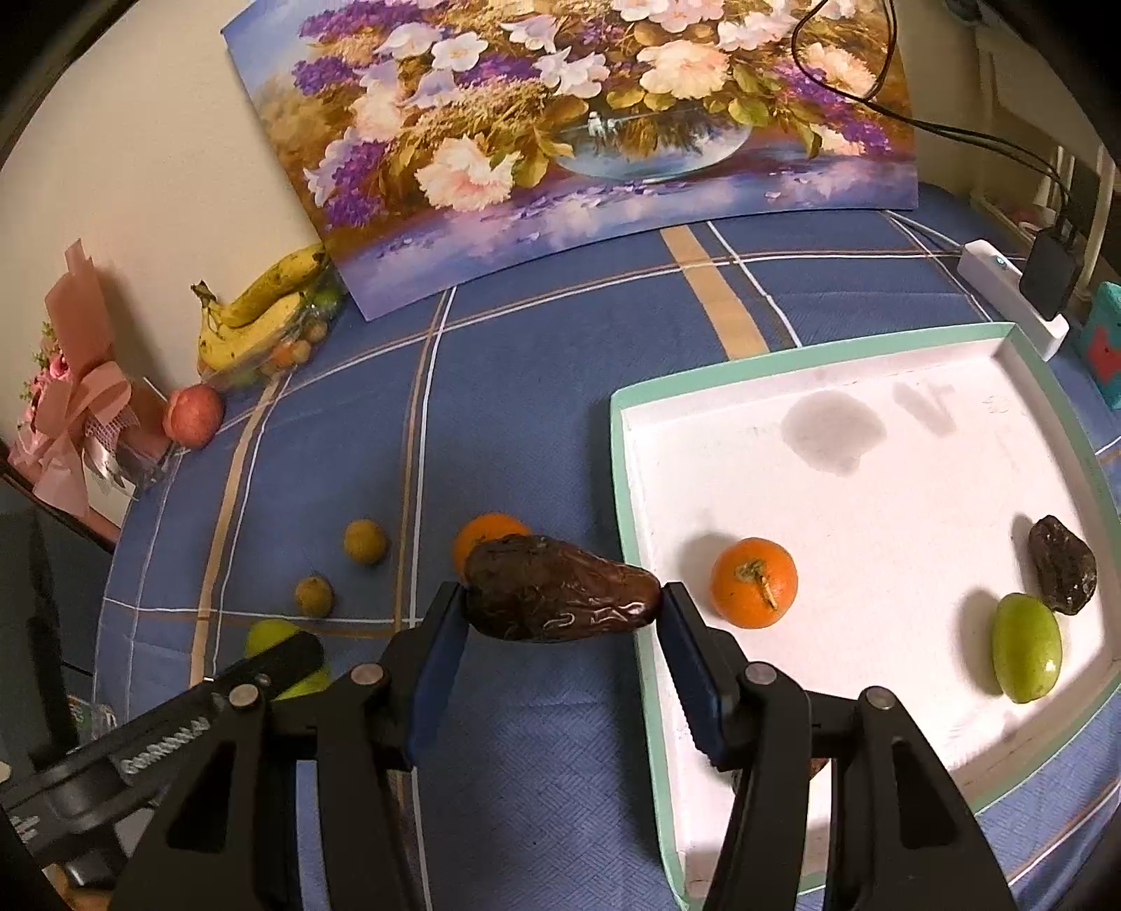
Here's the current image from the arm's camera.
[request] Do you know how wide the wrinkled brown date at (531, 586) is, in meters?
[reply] 0.027 meters.
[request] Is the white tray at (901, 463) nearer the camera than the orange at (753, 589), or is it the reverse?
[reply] The orange.
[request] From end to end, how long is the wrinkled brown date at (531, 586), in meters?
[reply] 0.051 meters.
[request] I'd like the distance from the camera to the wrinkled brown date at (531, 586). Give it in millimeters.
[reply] 107 millimeters.
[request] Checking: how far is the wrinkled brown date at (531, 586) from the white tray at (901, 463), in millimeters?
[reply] 192 millimeters.
